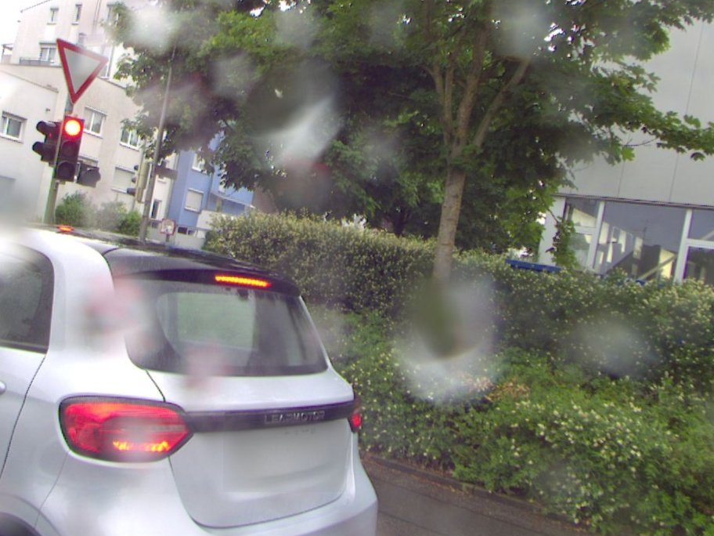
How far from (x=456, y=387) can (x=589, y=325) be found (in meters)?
1.85

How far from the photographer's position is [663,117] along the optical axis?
7.59 metres

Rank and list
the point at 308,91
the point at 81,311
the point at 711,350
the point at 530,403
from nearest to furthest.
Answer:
the point at 81,311, the point at 530,403, the point at 711,350, the point at 308,91

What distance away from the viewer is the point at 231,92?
56.6ft

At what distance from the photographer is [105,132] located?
44.6 metres

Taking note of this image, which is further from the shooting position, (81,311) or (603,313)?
(603,313)

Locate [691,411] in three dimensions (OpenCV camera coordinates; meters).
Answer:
(2.87, 1.20, 7.36)

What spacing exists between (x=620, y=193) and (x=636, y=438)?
1239 centimetres

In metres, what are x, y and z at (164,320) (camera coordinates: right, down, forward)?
(-0.62, 0.16, 2.43)

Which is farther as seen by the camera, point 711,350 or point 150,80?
point 150,80

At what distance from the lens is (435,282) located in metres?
8.43

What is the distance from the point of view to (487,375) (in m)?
7.16

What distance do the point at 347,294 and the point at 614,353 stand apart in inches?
129

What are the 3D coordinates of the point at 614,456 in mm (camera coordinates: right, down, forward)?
(1742, 1252, 5737)

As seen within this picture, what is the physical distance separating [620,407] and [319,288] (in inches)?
171

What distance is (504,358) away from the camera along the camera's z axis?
8068 millimetres

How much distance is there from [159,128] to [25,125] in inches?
1117

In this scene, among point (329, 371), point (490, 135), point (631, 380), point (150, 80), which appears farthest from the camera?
point (150, 80)

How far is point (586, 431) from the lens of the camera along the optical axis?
593 cm

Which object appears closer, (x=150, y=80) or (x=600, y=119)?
(x=600, y=119)

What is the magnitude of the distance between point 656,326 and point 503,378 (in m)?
1.55

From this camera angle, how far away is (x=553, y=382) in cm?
708

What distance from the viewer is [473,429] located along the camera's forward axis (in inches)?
266
